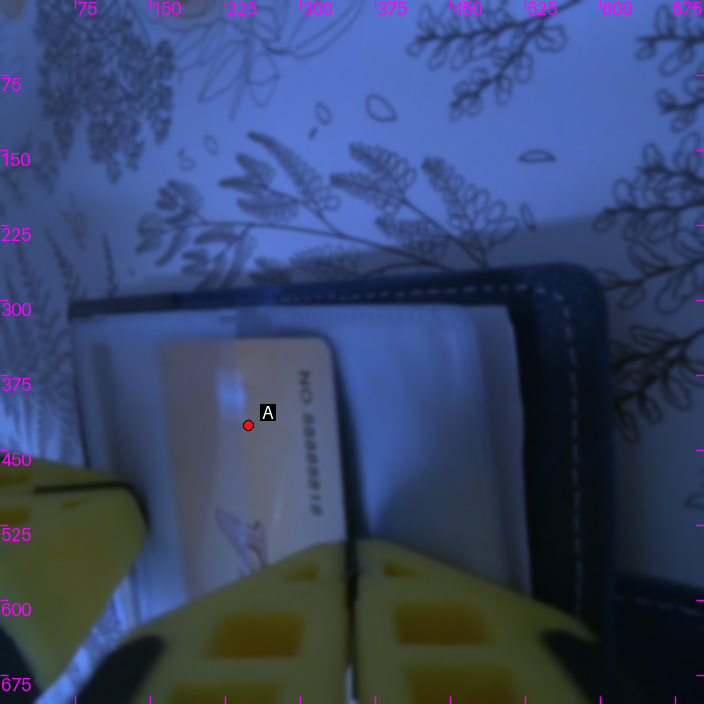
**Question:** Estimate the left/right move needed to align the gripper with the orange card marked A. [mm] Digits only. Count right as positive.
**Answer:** -19

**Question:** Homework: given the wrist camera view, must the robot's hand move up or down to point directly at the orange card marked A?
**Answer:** up

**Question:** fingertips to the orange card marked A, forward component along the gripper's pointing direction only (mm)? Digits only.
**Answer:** 22

